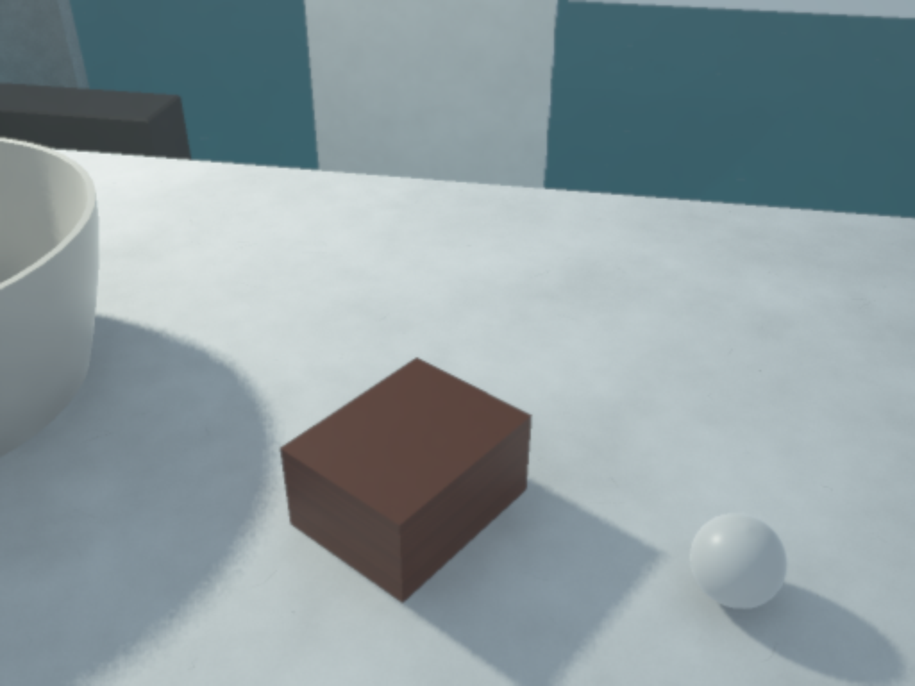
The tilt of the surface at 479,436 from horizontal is 0°.
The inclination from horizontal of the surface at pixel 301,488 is 90°.
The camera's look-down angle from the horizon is 35°.
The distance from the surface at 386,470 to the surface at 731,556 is 11.3 cm.
